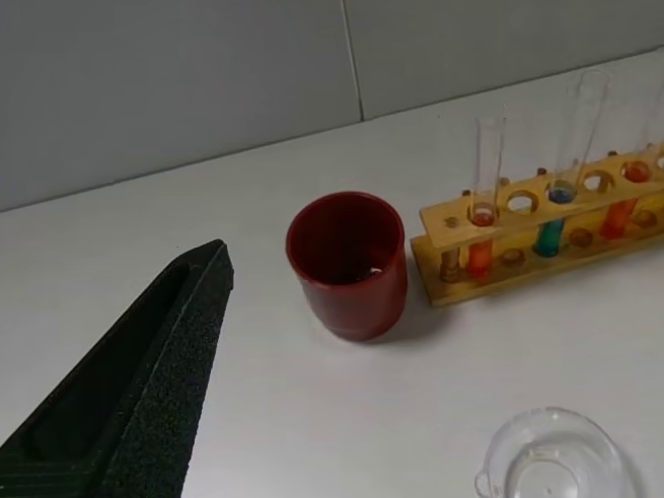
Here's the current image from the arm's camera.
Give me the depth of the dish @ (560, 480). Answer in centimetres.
Close to 42.4 centimetres.

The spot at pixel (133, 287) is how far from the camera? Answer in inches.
Approximately 23.2 inches.

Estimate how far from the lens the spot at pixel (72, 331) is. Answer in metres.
Its depth is about 0.573 metres.

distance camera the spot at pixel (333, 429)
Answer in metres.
Somewhere near 0.480 metres.

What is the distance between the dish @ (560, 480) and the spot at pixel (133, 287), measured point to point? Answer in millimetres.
Somewhere around 383 millimetres.

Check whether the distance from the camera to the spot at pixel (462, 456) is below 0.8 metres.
yes

